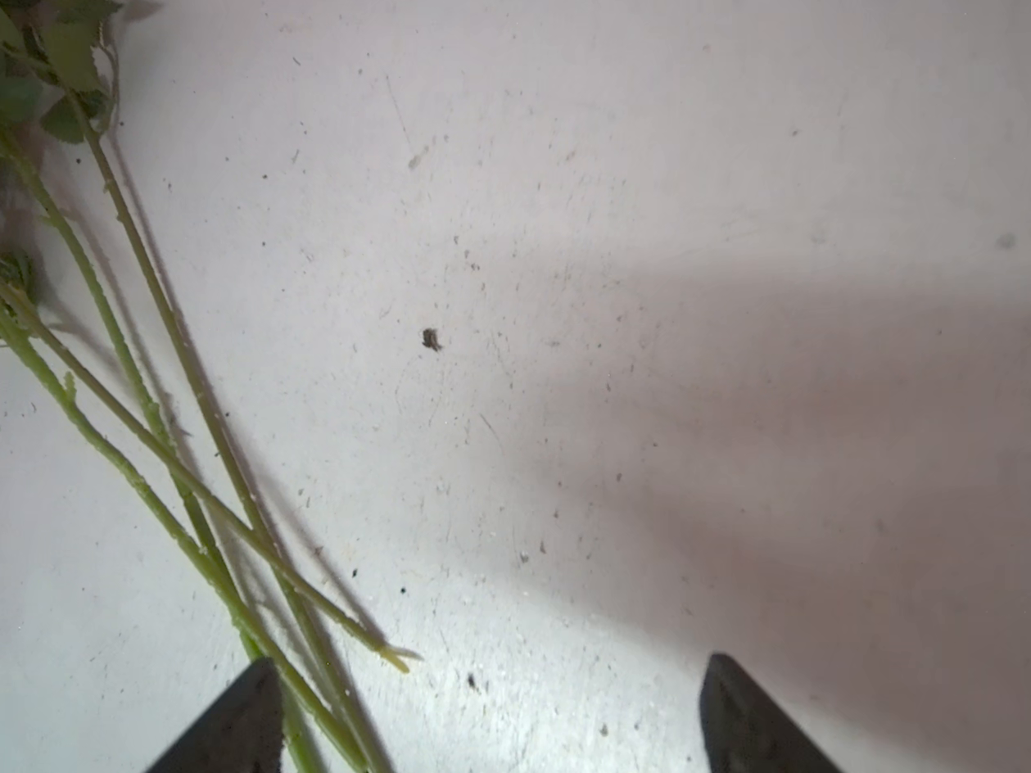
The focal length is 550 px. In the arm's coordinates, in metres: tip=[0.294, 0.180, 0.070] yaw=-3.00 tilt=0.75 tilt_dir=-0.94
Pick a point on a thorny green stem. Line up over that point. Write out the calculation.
Thorny green stem: pixel (339, 689)
Going straight down, the gripper lands at: (588, 612)
Offset right in the picture ≈ -0.082 m
Offset up in the picture ≈ -0.029 m
Picture right, in the arm's axes = (cos(yaw), sin(yaw)) = (cos(-3.00), sin(-3.00)) = (-0.990, -0.141)
Picture up, in the arm's axes = (-sin(yaw), cos(yaw)) = (0.141, -0.990)
Move = offset right * picture right + offset up * picture up = -0.082 * (-0.990, -0.141) + (-0.029) * (0.141, -0.990) = (0.077, 0.040) m
Target = tip + move = (0.294, 0.180) + (0.077, 0.040) = (0.371, 0.220) m
Length of the move = sqrt(0.077^2 + 0.040^2) = 0.087 m
Already lined up (within 0.02 m)? 0.087 >= 0.02, so no
